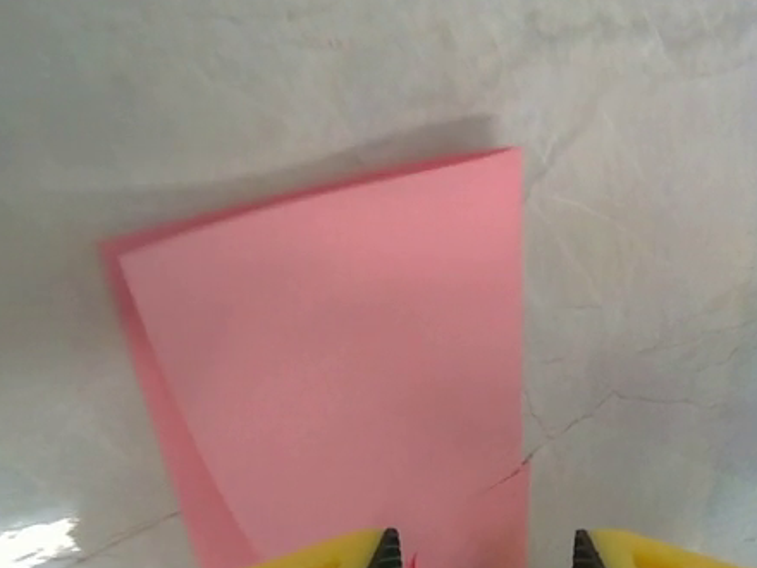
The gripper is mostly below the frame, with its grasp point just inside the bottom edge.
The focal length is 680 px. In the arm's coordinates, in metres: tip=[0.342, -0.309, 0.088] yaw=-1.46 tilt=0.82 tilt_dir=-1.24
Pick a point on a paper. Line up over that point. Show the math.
Paper: at (324, 338)
Spot straight below the gripper: (242, 414)
Gap right in the image ~ 0.019 m
Gap up in the image ~ 0.012 m
Image right, in the arm's axes = (cos(yaw), sin(yaw)) = (cos(-1.46), sin(-1.46)) = (0.111, -0.994)
Image up, in the arm's axes = (-sin(yaw), cos(yaw)) = (0.994, 0.111)
Move = gap right * image right + gap up * image up = 0.019 * (0.111, -0.994) + 0.012 * (0.994, 0.111) = (0.014, -0.018) m
Target = tip + move = (0.342, -0.309) + (0.014, -0.018) = (0.356, -0.327) m
Length of the move = sqrt(0.014**2 + (-0.018)**2) = 0.023 m
Lined up already (within 0.02 m)? 0.023 >= 0.02, so no
